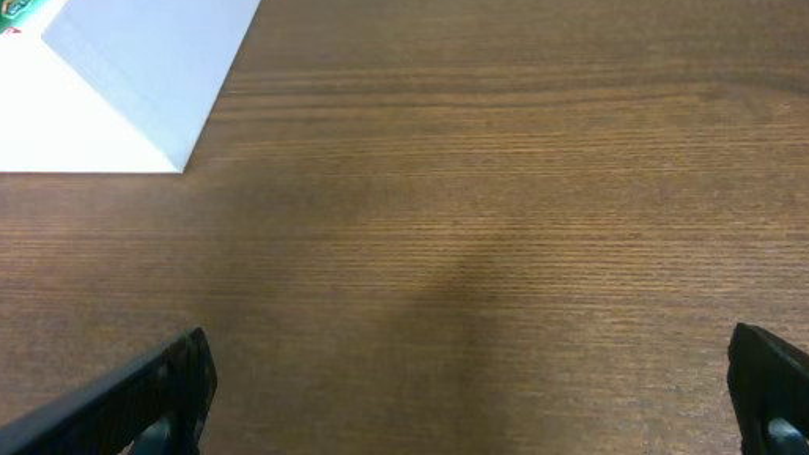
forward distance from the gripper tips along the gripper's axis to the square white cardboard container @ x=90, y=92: 12.8 centimeters
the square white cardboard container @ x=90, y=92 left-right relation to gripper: Left
